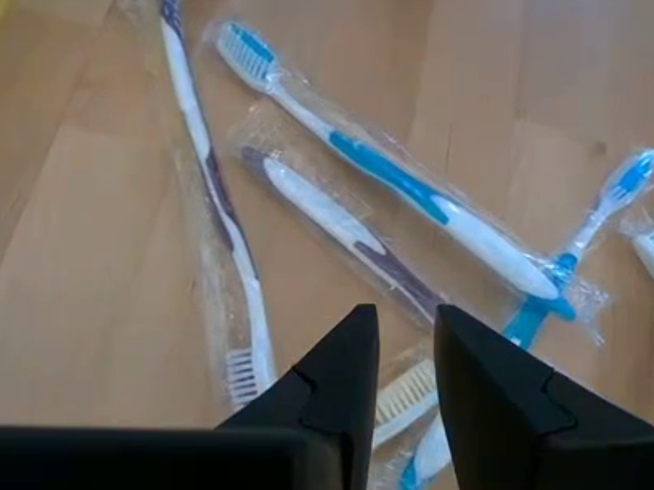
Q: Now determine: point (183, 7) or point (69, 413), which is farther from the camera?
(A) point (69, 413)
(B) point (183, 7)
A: (B)
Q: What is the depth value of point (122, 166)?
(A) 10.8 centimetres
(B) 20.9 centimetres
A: (B)
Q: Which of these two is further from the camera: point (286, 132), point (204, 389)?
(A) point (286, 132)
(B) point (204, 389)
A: (A)
